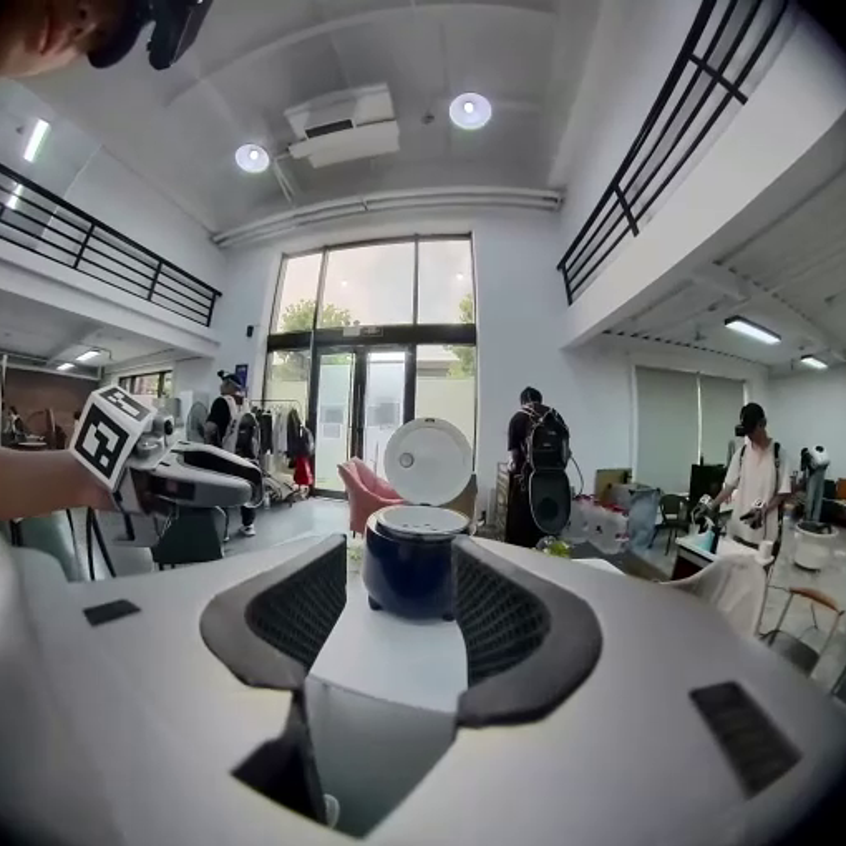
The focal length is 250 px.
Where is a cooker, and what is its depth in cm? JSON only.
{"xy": [415, 564], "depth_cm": 48.1}
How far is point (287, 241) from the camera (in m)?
4.041
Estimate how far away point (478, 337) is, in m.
3.334
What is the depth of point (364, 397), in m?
3.847
